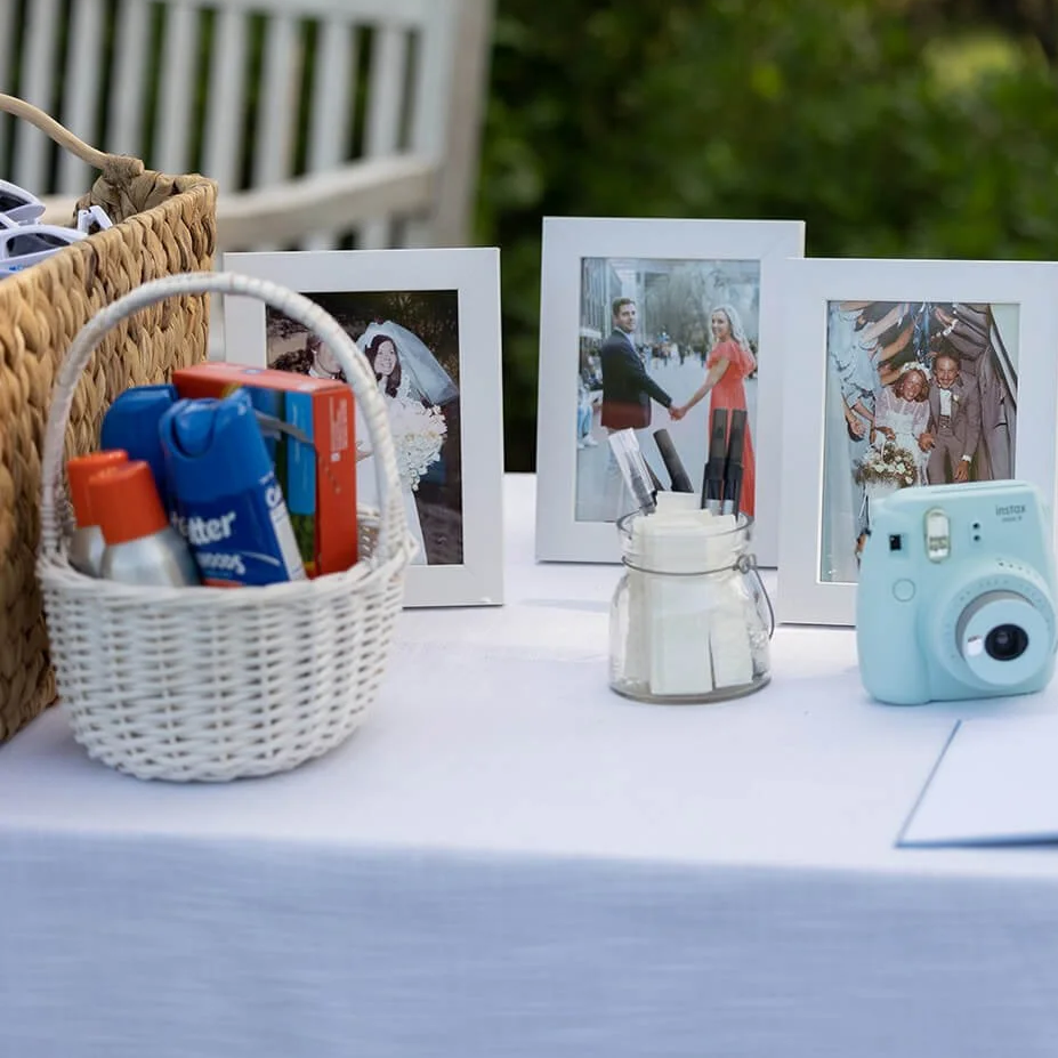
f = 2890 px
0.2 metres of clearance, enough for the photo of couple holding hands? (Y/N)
Y
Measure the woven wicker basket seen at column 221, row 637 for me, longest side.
0.25 metres
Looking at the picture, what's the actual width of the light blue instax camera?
0.12 metres
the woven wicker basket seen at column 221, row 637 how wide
0.17 metres
